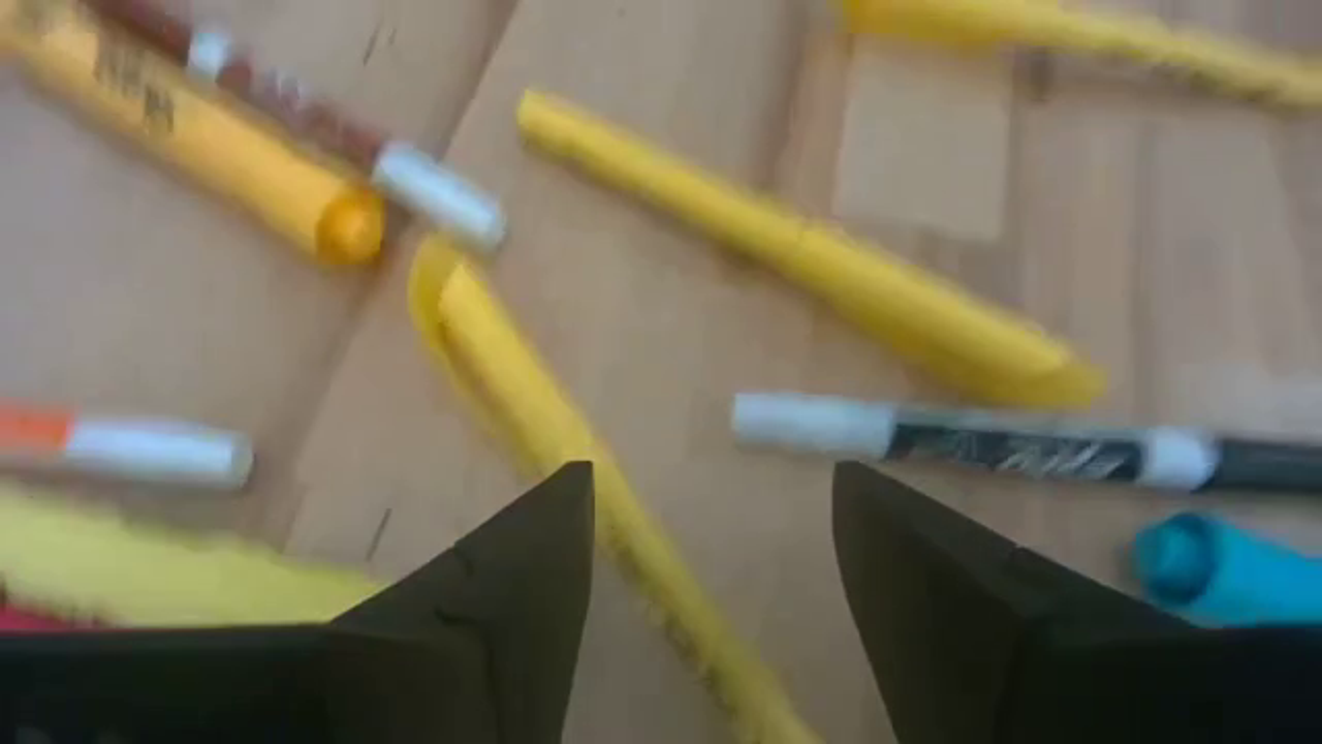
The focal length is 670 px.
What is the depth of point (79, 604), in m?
0.102
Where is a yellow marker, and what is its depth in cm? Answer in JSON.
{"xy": [988, 352], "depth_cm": 12.9}
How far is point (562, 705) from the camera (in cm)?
8.6
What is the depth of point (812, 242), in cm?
14.2
